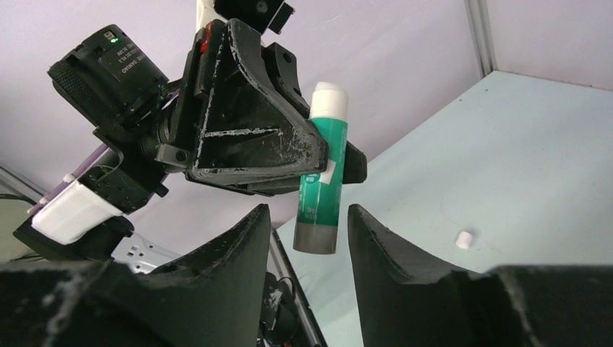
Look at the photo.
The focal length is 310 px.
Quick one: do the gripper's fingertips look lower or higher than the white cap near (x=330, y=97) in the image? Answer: lower
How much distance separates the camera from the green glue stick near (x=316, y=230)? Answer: approximately 13.3 cm
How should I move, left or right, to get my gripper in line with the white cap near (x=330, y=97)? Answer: right
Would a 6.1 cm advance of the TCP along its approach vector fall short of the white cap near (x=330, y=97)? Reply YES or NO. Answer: NO
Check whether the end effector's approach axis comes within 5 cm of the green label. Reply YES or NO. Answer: YES
